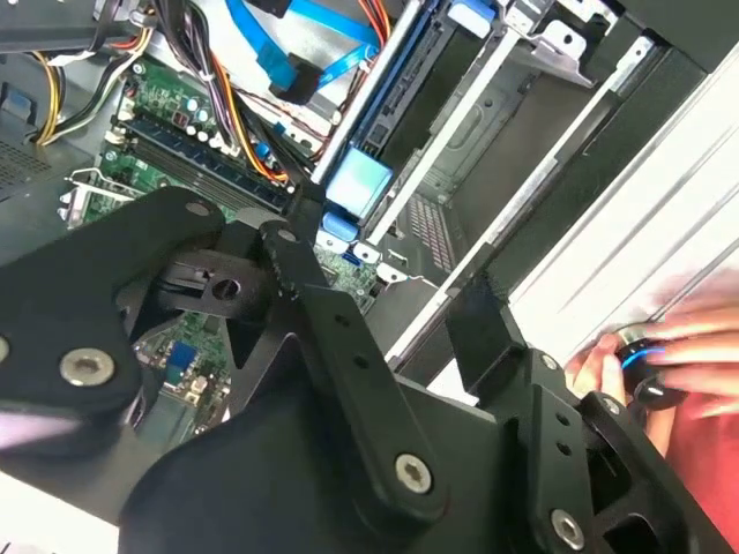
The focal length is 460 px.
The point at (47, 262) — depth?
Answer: ~3 inches
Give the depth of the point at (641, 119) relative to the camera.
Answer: ~7 inches
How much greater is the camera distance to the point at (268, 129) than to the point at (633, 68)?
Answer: ~5 inches
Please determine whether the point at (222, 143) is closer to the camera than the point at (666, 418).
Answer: yes
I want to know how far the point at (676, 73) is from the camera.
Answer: ~6 inches
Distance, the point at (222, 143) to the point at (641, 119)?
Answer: ~10 inches
